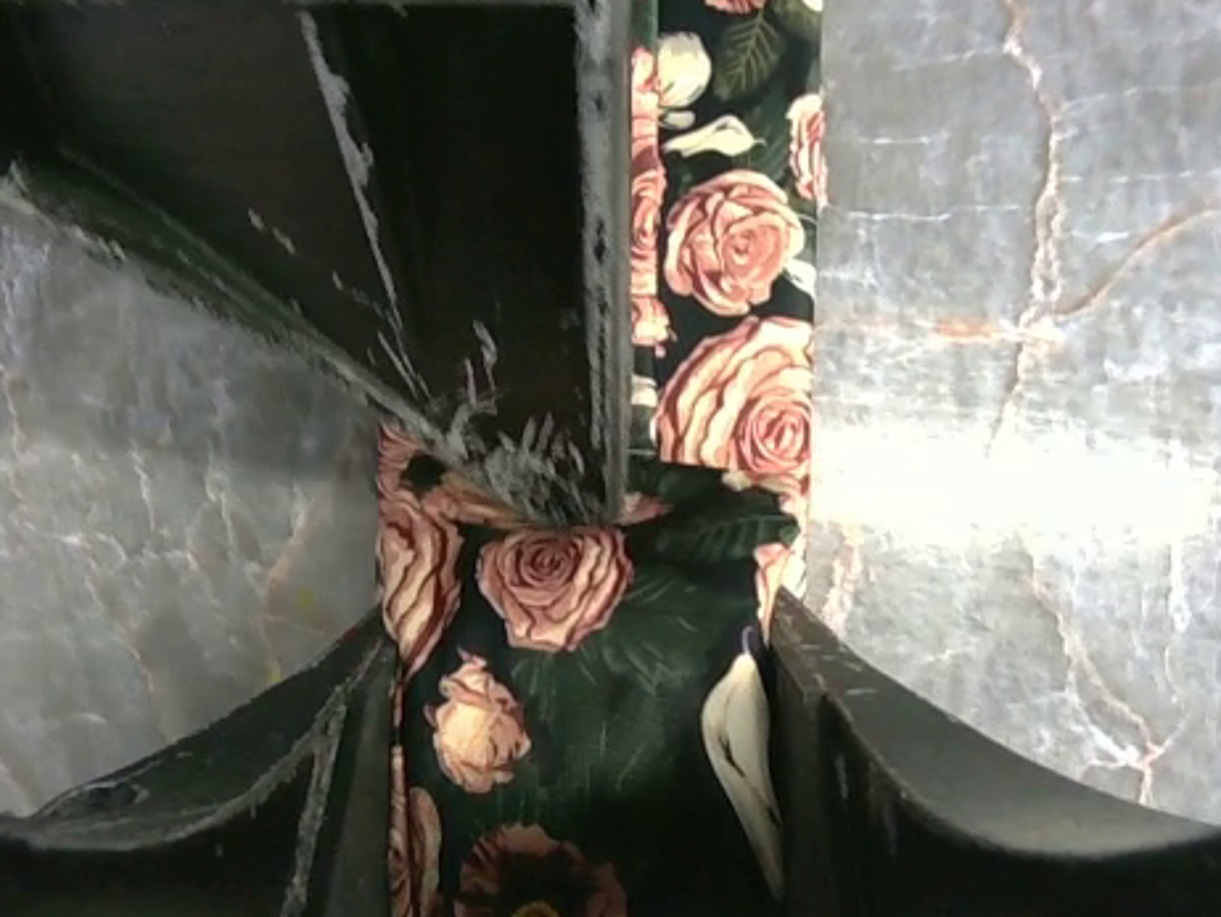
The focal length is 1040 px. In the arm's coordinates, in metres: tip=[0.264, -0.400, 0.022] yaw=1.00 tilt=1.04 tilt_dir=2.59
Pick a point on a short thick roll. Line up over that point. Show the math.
Short thick roll: pixel (561, 746)
Spot straight below the gripper: (593, 603)
Offset right in the picture ≈ -0.002 m
Offset up in the picture ≈ -0.017 m
Picture right, in the arm's axes = (cos(yaw), sin(yaw)) = (cos(1.00), sin(1.00)) = (0.540, 0.841)
Picture up, in the arm's axes = (-sin(yaw), cos(yaw)) = (-0.841, 0.540)
Move = offset right · picture right + offset up · picture up = -0.002 · (0.540, 0.841) + (-0.017) · (-0.841, 0.540) = (0.013, -0.011) m
Target = tip + move = (0.264, -0.400) + (0.013, -0.011) = (0.277, -0.411) m
Length of the move = √(0.013² + (-0.011)²) = 0.017 m
Lined up to begin with (within 0.02 m)? 0.017 < 0.02, so yes
